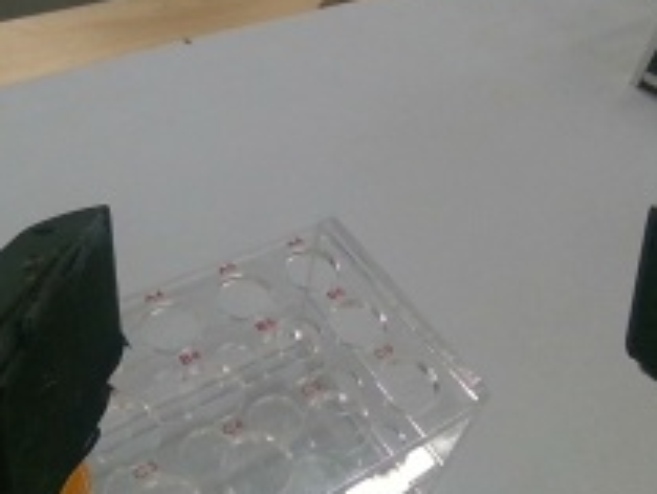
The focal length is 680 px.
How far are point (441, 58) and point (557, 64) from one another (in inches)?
3.29

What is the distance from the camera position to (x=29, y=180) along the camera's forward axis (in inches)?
12.71

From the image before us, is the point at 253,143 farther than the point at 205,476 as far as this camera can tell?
Yes

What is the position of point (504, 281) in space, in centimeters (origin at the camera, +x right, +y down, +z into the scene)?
(8.2, 1.6, 32.2)

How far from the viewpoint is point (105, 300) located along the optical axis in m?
0.090

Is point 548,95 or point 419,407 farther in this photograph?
point 548,95

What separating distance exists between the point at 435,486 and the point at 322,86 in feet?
0.820

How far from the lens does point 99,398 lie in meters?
0.089

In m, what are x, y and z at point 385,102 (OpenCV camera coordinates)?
(0.033, -0.086, 0.408)

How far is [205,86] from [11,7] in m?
1.592

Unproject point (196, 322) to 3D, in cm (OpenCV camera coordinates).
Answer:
(-3.8, 2.2, 19.6)

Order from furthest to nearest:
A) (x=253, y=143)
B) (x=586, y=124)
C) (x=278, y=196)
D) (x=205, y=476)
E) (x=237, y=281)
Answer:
(x=586, y=124) > (x=253, y=143) > (x=278, y=196) > (x=237, y=281) > (x=205, y=476)

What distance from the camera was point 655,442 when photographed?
0.896ft

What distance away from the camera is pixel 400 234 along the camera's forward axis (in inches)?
13.12

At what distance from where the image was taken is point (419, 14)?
0.491 meters

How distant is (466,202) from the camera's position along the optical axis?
1.167 feet

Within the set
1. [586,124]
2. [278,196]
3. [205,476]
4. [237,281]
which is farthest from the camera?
[586,124]

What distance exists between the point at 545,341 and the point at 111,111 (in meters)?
0.251

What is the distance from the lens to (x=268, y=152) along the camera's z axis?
36.1 centimetres

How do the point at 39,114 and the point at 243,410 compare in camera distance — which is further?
the point at 39,114

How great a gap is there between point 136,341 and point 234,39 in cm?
29.3

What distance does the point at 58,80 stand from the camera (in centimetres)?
38.0

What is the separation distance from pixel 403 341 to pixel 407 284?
0.366 ft
